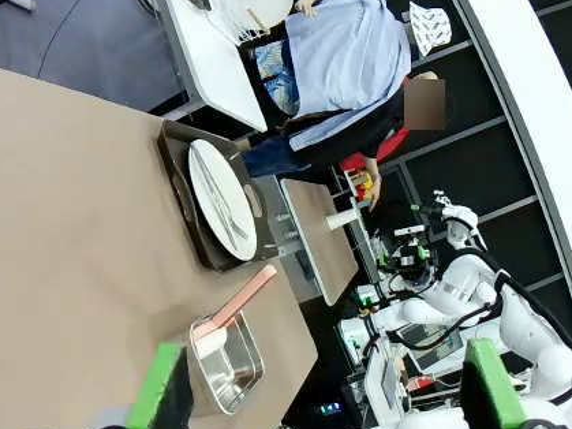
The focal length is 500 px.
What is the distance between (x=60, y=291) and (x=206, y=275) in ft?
1.151

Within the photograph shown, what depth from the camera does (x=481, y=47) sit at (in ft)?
12.968

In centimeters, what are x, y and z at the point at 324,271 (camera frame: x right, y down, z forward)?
(16.3, 24.4, 212.3)

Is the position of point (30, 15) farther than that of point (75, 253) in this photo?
Yes

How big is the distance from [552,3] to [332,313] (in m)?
3.501

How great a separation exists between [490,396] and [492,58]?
4.342 m

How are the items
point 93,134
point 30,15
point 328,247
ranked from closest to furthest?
point 93,134 < point 30,15 < point 328,247

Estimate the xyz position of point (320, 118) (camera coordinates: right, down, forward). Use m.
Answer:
(0.145, -0.418, 2.123)

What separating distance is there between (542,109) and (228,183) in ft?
11.828

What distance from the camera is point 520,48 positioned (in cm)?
371.9

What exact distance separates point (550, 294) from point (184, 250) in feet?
13.919

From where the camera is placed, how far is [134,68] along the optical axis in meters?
2.772

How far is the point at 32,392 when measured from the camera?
37.8 centimetres

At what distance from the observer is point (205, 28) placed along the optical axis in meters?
1.446

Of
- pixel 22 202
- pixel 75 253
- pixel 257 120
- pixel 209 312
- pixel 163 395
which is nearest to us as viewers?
pixel 163 395

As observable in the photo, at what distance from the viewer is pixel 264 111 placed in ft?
6.769

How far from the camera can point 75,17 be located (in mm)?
2273

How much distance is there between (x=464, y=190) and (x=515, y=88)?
1015 mm

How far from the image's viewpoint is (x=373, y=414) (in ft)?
6.727

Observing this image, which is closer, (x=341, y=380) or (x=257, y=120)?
(x=257, y=120)

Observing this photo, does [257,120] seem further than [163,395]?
Yes

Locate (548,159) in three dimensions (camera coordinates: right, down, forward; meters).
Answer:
(2.183, -0.466, 3.735)

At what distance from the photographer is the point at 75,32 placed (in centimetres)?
223.2
